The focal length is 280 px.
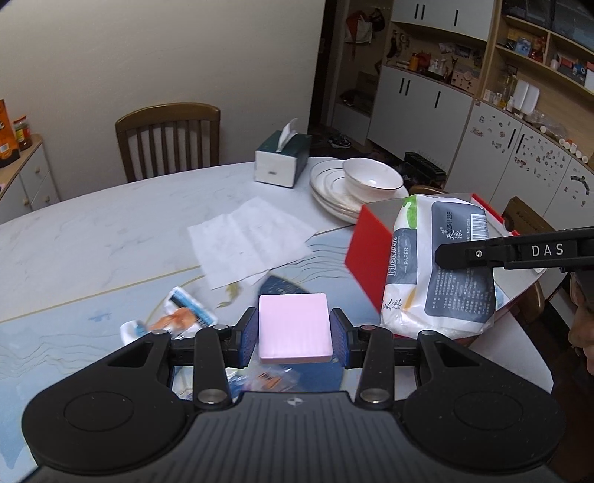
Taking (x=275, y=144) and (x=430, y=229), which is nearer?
(x=430, y=229)

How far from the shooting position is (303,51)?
1081mm

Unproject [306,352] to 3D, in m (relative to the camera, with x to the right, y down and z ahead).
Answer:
(0.007, 0.057, 0.144)

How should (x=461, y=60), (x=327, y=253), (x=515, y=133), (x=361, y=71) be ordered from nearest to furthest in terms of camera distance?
1. (x=327, y=253)
2. (x=515, y=133)
3. (x=461, y=60)
4. (x=361, y=71)

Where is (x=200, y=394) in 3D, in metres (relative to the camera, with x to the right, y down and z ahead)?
(-0.023, 0.037, 0.060)

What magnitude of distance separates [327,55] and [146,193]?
3001mm

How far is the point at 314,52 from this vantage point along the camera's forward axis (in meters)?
1.107

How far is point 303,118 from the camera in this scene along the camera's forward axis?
134.4cm

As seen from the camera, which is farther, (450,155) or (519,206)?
(450,155)

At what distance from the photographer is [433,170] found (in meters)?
1.898

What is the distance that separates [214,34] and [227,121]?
1.398ft

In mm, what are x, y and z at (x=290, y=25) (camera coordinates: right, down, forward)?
(-16, -1002, 962)

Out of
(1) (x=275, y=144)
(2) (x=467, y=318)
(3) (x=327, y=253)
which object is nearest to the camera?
(2) (x=467, y=318)

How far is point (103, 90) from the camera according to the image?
0.789m

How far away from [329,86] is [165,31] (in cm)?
245.8

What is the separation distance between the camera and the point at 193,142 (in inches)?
43.98

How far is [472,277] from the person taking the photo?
0.571 ft

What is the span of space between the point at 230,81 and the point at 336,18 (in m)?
2.280

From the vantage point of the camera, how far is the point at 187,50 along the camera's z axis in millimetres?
861

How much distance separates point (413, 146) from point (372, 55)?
1.105 meters

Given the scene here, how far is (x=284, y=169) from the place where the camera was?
554 millimetres

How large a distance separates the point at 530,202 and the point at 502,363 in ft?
5.483

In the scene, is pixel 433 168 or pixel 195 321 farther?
pixel 433 168
